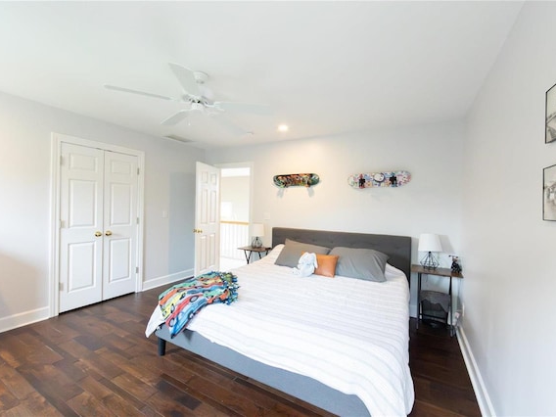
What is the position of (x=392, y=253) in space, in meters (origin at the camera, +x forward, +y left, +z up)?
(3.29, -1.52, -0.59)

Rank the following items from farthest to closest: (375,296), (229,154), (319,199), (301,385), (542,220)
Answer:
(229,154)
(319,199)
(375,296)
(301,385)
(542,220)

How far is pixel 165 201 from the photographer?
173 inches

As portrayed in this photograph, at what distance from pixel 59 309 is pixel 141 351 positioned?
162 cm

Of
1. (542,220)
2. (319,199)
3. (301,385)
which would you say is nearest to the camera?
(542,220)

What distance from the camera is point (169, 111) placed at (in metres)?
3.03

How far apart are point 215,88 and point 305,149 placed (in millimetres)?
1955

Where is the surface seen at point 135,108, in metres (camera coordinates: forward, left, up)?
(2.99, 1.65, 1.17)

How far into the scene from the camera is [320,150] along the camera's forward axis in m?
3.91

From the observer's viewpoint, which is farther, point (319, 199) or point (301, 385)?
point (319, 199)

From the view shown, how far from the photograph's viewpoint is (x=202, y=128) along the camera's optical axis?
3.69 metres

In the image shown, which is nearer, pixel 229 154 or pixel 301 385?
pixel 301 385

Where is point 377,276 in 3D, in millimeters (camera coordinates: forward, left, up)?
(2785, -1119, -761)

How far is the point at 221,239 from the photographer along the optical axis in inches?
265

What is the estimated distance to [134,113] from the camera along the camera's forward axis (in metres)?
3.15

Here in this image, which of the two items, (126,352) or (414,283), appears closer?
(126,352)

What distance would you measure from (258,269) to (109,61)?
8.19 ft

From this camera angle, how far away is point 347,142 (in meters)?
3.70

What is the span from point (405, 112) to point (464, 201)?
4.07 ft

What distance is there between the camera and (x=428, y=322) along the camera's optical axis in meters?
2.99

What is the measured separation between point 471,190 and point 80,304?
4880 mm

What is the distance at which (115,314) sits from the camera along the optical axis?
10.6 ft

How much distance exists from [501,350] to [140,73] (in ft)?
10.9
